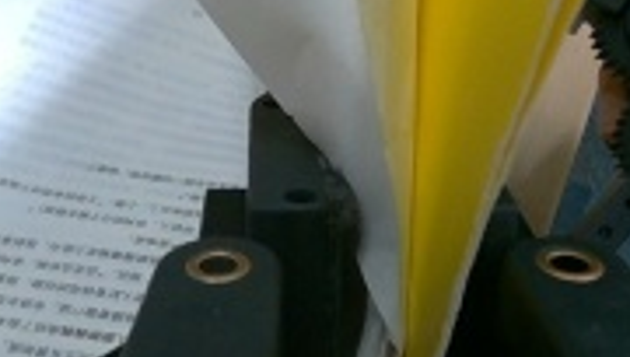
Is a printed page visible? (yes/no)
yes
Could you estimate how far the surface at (x=1, y=57) is from the camera (centimeters)? No need to be exact.
approximately 25 centimeters
the camera and the surface at (x=253, y=82) more than 14 centimeters apart? (yes/no)
yes
